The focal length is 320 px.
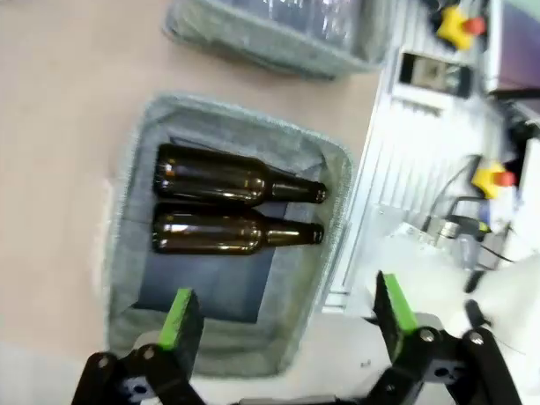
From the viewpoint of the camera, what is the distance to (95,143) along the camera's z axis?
31.1 centimetres

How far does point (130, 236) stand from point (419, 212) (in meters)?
0.542

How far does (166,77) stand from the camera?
32.2 centimetres

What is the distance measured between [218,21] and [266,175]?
0.536 feet

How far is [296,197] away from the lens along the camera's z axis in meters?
0.358

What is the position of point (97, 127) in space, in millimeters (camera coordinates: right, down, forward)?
(-189, -83, 309)

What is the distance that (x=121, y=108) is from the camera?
0.313 metres

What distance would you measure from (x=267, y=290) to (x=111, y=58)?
1.110ft

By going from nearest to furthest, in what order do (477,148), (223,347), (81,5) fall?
1. (81,5)
2. (223,347)
3. (477,148)

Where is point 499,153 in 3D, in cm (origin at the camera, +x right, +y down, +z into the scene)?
(60.5, -13.1, 68.1)

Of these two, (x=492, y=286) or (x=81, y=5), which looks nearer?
(x=81, y=5)

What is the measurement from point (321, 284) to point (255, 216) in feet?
0.343

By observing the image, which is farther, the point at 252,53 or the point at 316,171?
the point at 316,171

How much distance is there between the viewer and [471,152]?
649 millimetres

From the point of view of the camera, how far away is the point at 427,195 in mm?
618

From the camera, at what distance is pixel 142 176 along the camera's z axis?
1.074 feet

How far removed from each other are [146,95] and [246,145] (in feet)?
0.415

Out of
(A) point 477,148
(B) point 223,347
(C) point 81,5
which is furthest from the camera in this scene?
(A) point 477,148

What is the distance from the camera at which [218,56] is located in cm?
33.4

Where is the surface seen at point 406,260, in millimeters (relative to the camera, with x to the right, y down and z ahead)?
(255, 107, 553)

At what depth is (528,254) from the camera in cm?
64.2

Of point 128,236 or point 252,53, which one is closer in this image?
point 252,53

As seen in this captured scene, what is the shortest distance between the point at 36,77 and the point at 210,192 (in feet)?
0.810
